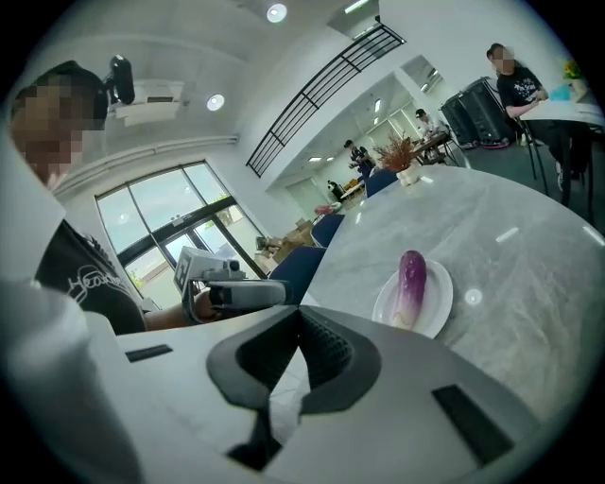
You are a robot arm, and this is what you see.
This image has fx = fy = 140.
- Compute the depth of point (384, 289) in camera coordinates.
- I'd say 0.253 meters.
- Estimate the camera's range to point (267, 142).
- 4.335 meters, roughly.
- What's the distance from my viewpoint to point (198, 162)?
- Close to 4.004 meters.
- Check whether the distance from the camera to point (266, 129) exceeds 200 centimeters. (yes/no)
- Yes.
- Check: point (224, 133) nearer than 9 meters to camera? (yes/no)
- Yes.
